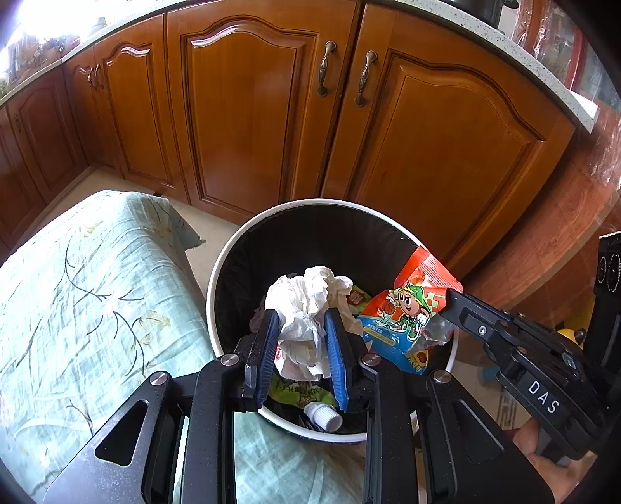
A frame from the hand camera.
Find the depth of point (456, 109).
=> approx. 28.7 centimeters
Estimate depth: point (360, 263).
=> approx. 26.7 centimeters
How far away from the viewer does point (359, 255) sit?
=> approx. 26.0 centimeters
